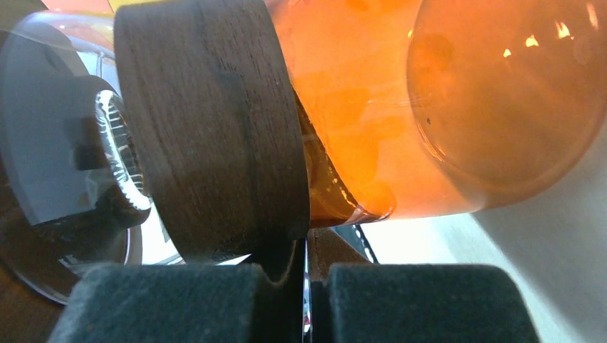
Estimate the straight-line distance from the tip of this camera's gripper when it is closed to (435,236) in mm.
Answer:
70

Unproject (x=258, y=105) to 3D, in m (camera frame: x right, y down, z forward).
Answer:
(-0.012, -0.018, 0.077)

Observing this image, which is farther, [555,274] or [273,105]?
[555,274]

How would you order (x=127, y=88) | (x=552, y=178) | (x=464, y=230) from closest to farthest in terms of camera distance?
(x=127, y=88) < (x=552, y=178) < (x=464, y=230)

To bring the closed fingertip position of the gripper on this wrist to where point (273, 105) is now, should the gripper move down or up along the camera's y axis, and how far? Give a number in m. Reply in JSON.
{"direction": "up", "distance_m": 0.033}

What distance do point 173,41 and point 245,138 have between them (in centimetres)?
2.8

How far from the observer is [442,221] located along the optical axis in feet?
0.502

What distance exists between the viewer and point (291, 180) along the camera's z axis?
8.3cm

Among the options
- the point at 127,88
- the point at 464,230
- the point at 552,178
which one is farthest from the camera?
the point at 464,230

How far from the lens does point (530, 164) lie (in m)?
0.094

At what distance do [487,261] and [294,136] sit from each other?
10.3 centimetres

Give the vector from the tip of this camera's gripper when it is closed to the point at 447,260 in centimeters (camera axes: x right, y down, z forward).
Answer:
(7.2, 2.8, 0.8)

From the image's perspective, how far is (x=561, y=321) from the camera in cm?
10.2

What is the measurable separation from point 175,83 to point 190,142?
1.4cm

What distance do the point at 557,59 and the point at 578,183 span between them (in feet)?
0.113

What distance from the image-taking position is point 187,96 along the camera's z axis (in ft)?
0.242

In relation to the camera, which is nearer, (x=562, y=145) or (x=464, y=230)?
(x=562, y=145)

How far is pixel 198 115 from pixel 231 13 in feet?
0.087

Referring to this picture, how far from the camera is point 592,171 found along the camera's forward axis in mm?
82

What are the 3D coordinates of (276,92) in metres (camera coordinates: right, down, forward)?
(-0.008, -0.021, 0.077)

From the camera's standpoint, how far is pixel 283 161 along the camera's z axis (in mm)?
81

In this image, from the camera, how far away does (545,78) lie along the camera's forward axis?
83 mm

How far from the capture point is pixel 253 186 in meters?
0.081

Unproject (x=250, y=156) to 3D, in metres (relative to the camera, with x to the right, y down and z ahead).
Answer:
(-0.015, -0.005, 0.078)

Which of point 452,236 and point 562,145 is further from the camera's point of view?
point 452,236

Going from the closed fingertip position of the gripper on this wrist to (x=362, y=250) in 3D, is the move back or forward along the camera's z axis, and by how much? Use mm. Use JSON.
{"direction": "forward", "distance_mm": 121}

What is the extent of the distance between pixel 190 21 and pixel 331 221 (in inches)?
2.75
